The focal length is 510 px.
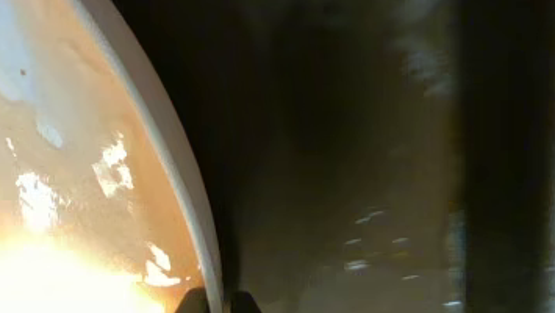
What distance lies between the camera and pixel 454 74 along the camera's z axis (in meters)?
0.075

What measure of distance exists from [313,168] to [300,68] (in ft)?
0.058

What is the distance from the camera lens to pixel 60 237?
98 millimetres

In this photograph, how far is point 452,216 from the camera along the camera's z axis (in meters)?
0.086

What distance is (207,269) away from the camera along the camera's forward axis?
0.086 m

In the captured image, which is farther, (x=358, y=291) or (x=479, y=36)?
(x=358, y=291)

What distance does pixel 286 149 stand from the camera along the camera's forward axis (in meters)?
0.086

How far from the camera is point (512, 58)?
73 millimetres

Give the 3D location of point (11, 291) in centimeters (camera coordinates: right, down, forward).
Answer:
(-5.9, 3.0, 10.8)

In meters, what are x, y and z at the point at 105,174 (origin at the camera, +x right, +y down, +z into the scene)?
(-0.031, 0.003, 0.088)

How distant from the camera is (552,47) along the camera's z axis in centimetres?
7.2

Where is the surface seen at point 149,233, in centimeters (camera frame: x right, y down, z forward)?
(-2.4, 1.4, 9.2)

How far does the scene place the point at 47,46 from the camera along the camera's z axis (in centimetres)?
8.0

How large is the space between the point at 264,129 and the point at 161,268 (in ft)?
0.110

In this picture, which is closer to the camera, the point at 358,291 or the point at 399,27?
the point at 399,27

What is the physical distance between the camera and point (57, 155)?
0.293 feet

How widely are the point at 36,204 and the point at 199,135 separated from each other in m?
0.037

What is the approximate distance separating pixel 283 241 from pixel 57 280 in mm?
49

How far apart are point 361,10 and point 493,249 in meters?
0.045

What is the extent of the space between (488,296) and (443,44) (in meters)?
0.045

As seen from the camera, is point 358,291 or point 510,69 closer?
point 510,69
